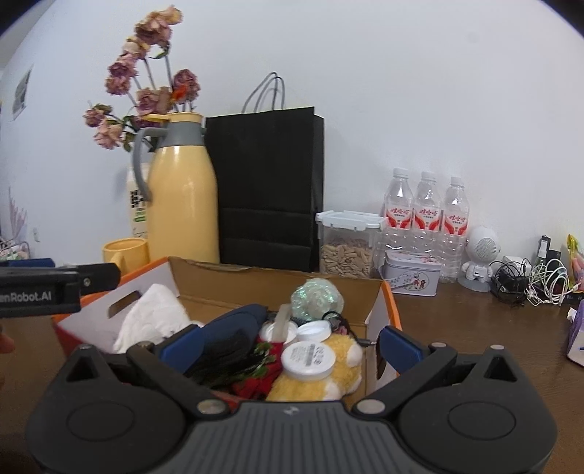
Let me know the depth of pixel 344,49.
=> 46.7 centimeters
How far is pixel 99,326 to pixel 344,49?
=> 68.9 centimeters
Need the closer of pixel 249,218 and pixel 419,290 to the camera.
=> pixel 419,290
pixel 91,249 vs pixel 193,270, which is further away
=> pixel 91,249
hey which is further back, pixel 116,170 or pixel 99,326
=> pixel 116,170
